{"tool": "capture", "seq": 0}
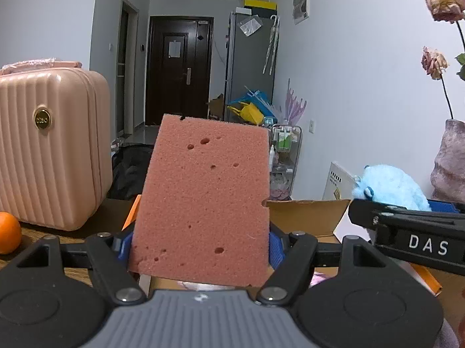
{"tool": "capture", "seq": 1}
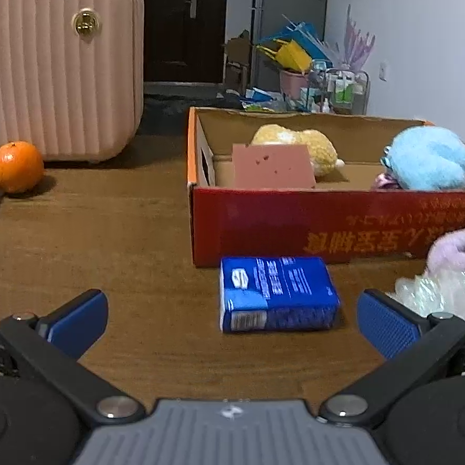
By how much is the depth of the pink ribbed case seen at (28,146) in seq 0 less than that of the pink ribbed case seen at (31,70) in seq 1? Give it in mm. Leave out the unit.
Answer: 129
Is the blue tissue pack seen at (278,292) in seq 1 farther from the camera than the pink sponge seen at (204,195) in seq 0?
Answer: yes
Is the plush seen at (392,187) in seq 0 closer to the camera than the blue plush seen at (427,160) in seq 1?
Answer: yes
